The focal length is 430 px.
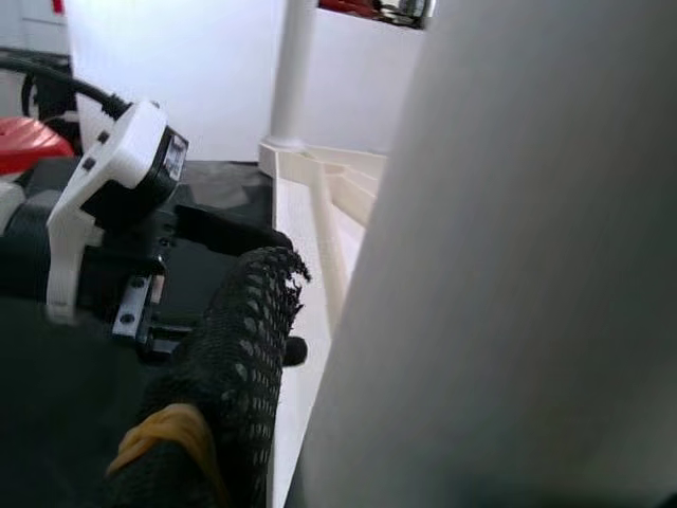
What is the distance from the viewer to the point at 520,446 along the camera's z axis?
0.204 feet

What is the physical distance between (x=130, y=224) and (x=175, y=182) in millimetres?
26

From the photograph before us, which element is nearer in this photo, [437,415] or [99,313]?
[437,415]

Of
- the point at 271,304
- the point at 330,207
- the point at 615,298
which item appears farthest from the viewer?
the point at 330,207

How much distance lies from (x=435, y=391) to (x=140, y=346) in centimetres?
15.5

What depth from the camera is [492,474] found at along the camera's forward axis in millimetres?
64

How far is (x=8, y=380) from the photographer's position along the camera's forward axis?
225mm

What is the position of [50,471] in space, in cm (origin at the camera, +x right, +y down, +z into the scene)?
(-12.9, 10.0, 19.0)

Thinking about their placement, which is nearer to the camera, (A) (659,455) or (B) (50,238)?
(A) (659,455)

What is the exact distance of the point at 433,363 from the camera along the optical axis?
0.200 ft

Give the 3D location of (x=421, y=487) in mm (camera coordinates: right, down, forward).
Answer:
(13, 38, 67)

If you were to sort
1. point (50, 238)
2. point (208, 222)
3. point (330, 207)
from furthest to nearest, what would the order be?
point (330, 207), point (208, 222), point (50, 238)

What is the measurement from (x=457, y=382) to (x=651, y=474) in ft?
0.111

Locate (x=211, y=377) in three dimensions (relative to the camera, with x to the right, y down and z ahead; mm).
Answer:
(-18, 19, 61)

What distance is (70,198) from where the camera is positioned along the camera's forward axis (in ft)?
0.494

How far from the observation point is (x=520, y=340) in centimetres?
5.7

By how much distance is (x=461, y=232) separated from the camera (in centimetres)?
5.5

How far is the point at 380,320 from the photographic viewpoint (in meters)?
0.063

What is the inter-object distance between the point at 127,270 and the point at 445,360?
0.520 ft

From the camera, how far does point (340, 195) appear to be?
1.480 ft

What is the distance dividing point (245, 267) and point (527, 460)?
57 millimetres

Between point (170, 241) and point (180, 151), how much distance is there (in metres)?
0.051

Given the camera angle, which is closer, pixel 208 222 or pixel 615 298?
pixel 615 298
